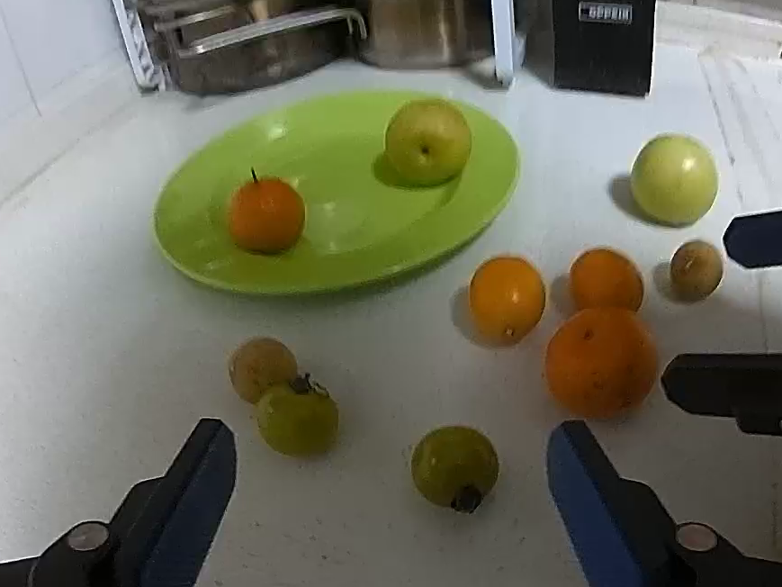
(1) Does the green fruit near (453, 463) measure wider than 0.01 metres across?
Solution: Yes
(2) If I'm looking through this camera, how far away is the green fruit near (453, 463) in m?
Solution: Approx. 0.166 metres
